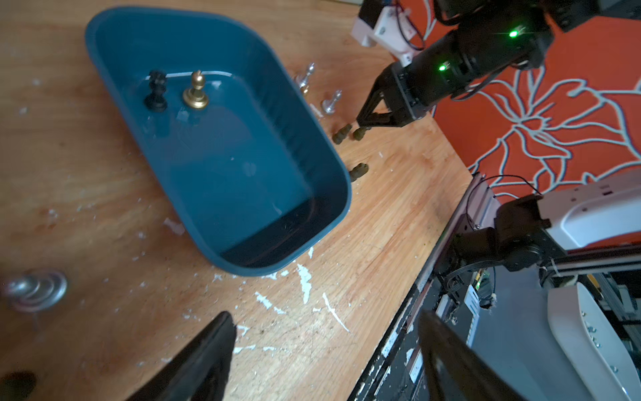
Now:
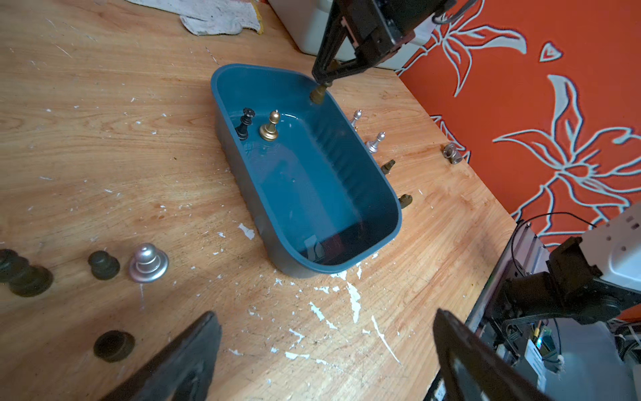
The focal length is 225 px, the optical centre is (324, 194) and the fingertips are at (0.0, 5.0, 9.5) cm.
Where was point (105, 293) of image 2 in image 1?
out of view
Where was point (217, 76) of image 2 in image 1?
[95, 29]
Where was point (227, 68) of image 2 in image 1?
[110, 15]
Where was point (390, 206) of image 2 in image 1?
[340, 184]
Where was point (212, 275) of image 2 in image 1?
[133, 285]
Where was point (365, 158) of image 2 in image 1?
[313, 128]
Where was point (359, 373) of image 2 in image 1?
[308, 350]
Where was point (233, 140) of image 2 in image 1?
[126, 123]
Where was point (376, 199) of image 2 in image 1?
[327, 175]
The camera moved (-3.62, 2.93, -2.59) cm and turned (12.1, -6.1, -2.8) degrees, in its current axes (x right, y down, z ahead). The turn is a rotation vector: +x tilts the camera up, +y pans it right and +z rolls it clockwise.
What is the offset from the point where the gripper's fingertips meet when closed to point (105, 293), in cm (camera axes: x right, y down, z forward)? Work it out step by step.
In image 1: out of view, so can't triangulate
Estimated depth: about 16.4 cm
Right of the camera: about -16.0 cm
Down from the camera: about 6.9 cm
Offset = (right, down, depth) - fingertips = (-16.0, 6.9, 16.4) - (0.0, 5.0, 9.5) = (-16.0, 1.9, 6.9) cm
Would closing now pinch that exact spot? no
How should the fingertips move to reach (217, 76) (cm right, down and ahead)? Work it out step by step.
In image 1: (95, 29)
Lens distortion: small
Corrected for the turn = (95, 29) rotated by (-12.1, 6.1, 2.8) degrees = (166, 95)
Parallax in x = 166 - 217 = -51 px
Pixels from centre = 166 - 324 = -158 px
Depth = (focal length * move right - pixels from centre * move ahead) / parallax = (225 * (-3.62) - (-158) * (-2.59)) / (-51) = (-814.5 - 409.22) / (-51) = -1223.72 / (-51) = 24.0 cm
Right of the camera: about -11.4 cm
Down from the camera: about -11.7 cm
Offset = (right, down, depth) - fingertips = (-11.4, -11.7, 24.0) - (0.0, 5.0, 9.5) = (-11.4, -16.7, 14.5) cm
Would closing now pinch that exact spot? no
